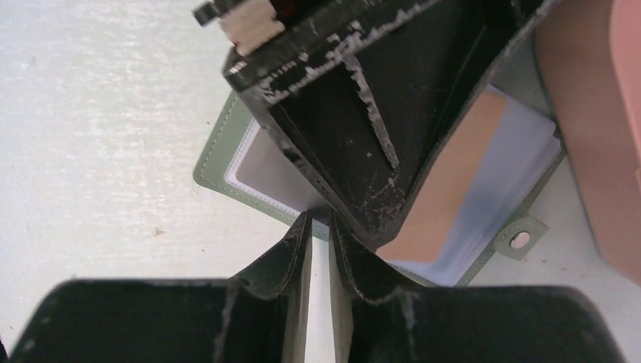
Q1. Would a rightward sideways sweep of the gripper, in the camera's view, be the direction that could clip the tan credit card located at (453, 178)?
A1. yes

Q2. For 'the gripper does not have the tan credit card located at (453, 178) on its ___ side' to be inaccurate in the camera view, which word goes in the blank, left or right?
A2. right

